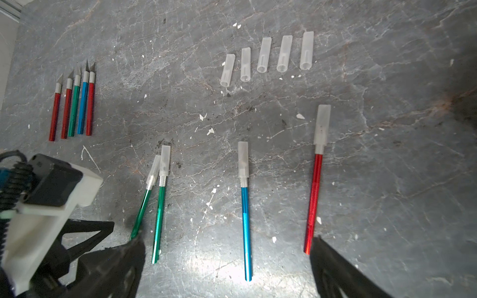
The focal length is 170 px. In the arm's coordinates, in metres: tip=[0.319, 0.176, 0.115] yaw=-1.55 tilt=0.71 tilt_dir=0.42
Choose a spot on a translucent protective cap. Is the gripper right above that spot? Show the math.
Translucent protective cap: at (242, 144)
Spot straight below the gripper: (259, 213)
Error right in the image ≈ -0.017 m
Error up in the image ≈ 0.073 m
Image right, in the arm's axes = (cos(yaw), sin(yaw)) = (cos(-1.55), sin(-1.55)) = (0.021, -1.000)
Image up, in the arm's axes = (-sin(yaw), cos(yaw)) = (1.000, 0.021)
Move = error right × image right + error up × image up = -0.017 × (0.021, -1.000) + 0.073 × (1.000, 0.021) = (0.073, 0.019) m
Target = tip + move = (0.319, 0.176) + (0.073, 0.019) = (0.392, 0.195) m
Distance to move = √(0.073² + 0.019²) = 0.075 m
Lined up (within 0.02 m)? 0.075 ≥ 0.02, so no
